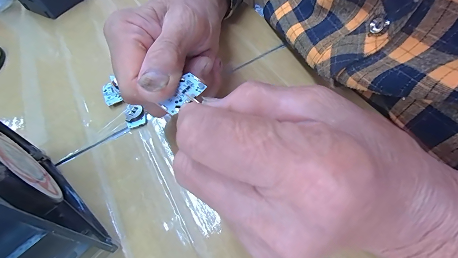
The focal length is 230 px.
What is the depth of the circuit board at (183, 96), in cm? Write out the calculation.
Edges: (199, 79), (169, 114)
True size ≈ 2.8 cm
Size in pixels = √((199 - 169)² + (114 - 79)²) = 46 px
Depth = focal length × true size / size in pixels = 230 × 2.8 / 46 = 14.0 cm
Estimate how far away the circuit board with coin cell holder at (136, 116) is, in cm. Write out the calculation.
Edges: (132, 105), (132, 128)
True size ≈ 2.3 cm
Size in pixels = 128 - 105 = 23 px
Depth = focal length × true size / size in pixels = 230 × 2.3 / 23 = 23.0 cm
